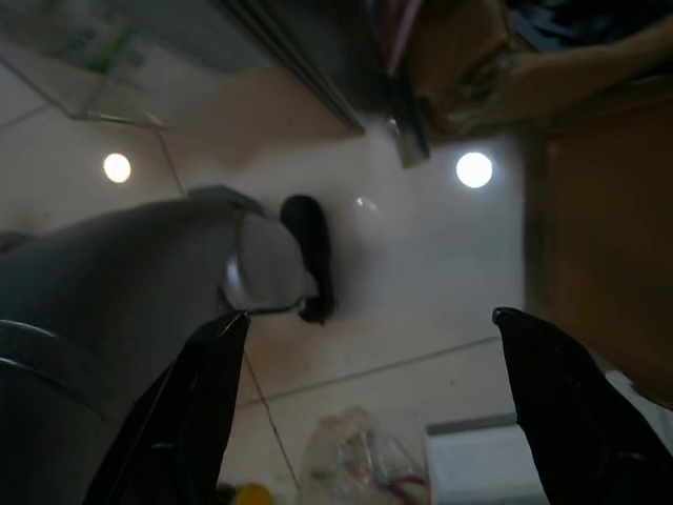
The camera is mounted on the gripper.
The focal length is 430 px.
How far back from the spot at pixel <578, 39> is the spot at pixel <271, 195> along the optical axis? 302 mm
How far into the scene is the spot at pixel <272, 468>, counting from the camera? 696 mm
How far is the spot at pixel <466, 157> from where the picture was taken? 594 mm
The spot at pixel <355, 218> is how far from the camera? 623 mm
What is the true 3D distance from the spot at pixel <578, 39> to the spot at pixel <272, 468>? 708 mm
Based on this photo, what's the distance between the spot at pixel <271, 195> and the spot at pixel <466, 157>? 285 mm
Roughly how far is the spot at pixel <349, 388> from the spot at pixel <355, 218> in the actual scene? 265 mm
